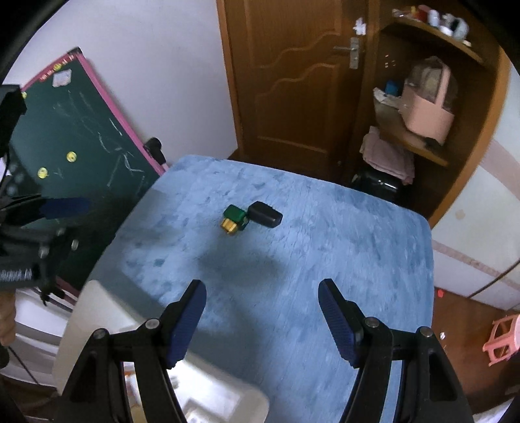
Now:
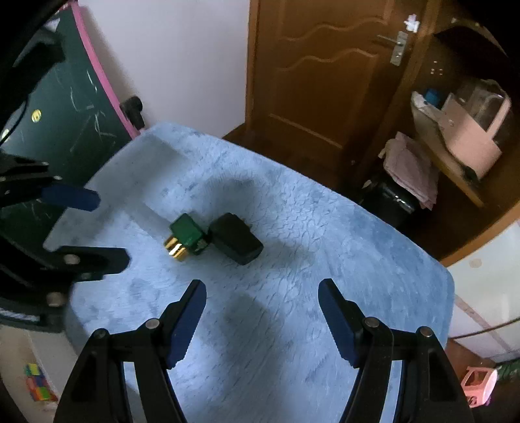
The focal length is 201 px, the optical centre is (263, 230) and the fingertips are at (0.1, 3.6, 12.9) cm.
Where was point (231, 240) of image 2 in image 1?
[262, 215]
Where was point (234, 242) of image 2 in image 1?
[265, 215]
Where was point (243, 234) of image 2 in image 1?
[269, 210]
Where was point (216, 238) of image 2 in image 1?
[253, 215]
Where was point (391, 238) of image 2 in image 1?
[364, 199]
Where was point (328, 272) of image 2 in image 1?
[325, 225]
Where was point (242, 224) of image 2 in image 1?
[267, 205]
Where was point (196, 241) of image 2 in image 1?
[242, 218]
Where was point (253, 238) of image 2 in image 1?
[275, 211]
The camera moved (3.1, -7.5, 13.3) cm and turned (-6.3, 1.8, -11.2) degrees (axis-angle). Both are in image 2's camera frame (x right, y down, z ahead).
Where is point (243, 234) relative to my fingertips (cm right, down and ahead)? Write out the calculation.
Same point in image 1: (269, 210)
Lens distortion: small
With the camera's turn undone = (269, 210) rotated by (6.3, -1.8, 11.2) degrees = (269, 188)
Shift in y = 188 - 234 = -46 px
Pixels from centre = 188 - 230 = -42 px
Depth = (focal length × move down - pixels from centre × move ahead) / shift = (201 × (-7.5) - (-42) × 13.3) / (-46) = (-1507.5 - (-558.6)) / (-46) = -948.9 / (-46) = 20.6 cm
Right of the camera = (x - centre x) × depth / focal length = (243 - 263) × 20.6 / 201 = -2.0 cm
Down from the camera = (y - centre y) × depth / focal length = (234 - 230) × 20.6 / 201 = 0.4 cm
Offset = (right, down, depth) - fingertips = (-2.0, 0.4, 20.6) - (0.1, 3.6, 12.9) = (-2.1, -3.2, 7.7) cm
If I closed now, would that point be between the fingertips? no
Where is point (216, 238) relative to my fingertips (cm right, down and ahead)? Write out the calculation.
Same point in image 1: (253, 215)
Lens distortion: small
With the camera's turn undone = (253, 215) rotated by (6.3, -1.8, 11.2) degrees = (252, 190)
Shift in y = 190 - 238 = -48 px
Pixels from centre = 190 - 230 = -40 px
Depth = (focal length × move down - pixels from centre × move ahead) / shift = (201 × (-7.5) - (-40) × 13.3) / (-48) = (-1507.5 - (-532)) / (-48) = -975.5 / (-48) = 20.3 cm
Right of the camera = (x - centre x) × depth / focal length = (216 - 263) × 20.3 / 201 = -4.7 cm
Down from the camera = (y - centre y) × depth / focal length = (238 - 230) × 20.3 / 201 = 0.8 cm
Offset = (right, down, depth) - fingertips = (-4.7, 0.8, 20.3) - (0.1, 3.6, 12.9) = (-4.8, -2.8, 7.4) cm
If I closed now, would that point be between the fingertips? no
